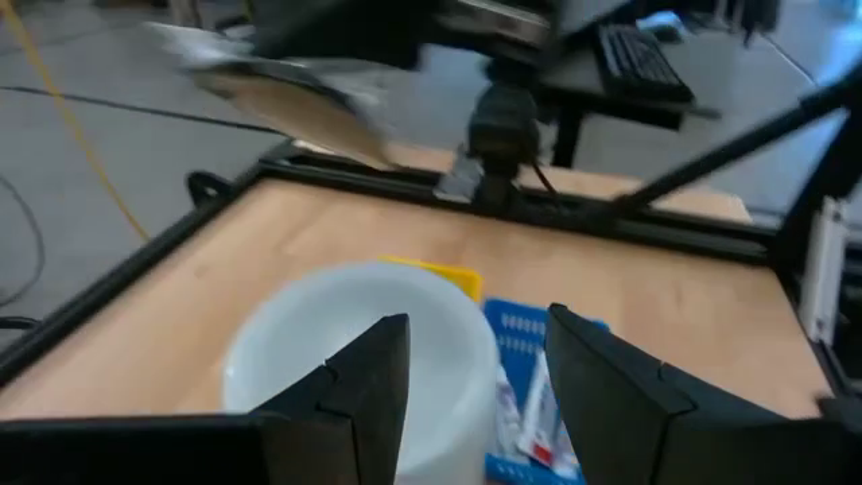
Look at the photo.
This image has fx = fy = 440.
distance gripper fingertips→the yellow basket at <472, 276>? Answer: 34 centimeters away.
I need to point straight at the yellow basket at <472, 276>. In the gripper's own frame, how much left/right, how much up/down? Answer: Move 3 centimeters to the right and 13 centimeters down.
